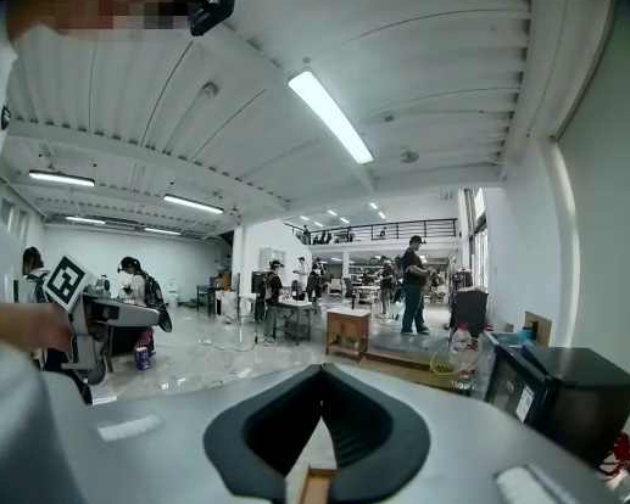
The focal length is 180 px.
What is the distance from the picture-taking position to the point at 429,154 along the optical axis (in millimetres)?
2011

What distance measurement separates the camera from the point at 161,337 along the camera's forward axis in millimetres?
2727

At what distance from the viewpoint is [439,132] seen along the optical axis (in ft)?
5.291

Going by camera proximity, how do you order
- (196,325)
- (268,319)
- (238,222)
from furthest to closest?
(238,222) → (196,325) → (268,319)

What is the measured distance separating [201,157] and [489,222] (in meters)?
4.822

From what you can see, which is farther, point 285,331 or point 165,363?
point 285,331

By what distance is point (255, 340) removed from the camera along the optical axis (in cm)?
319.3

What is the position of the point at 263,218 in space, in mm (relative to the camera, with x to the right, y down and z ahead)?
(-1217, -809, 4333)

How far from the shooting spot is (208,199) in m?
3.660

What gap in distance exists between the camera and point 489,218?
261.9cm

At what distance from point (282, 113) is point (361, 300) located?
12.217 feet

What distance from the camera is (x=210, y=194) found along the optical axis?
344.2 cm

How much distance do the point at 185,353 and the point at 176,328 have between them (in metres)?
1.567

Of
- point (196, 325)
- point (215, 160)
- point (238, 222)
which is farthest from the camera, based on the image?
point (238, 222)

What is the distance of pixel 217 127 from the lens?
173.9cm

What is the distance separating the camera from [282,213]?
4.006m

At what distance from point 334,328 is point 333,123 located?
262.0cm

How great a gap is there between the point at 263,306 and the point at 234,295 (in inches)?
65.28

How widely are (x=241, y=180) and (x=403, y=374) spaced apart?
149.65 inches

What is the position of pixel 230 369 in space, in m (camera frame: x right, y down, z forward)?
(-1.157, 1.556, 2.070)

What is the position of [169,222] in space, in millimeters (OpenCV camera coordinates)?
(-4382, -998, 4824)

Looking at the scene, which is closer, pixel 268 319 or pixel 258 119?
pixel 258 119

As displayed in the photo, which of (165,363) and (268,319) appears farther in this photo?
(268,319)
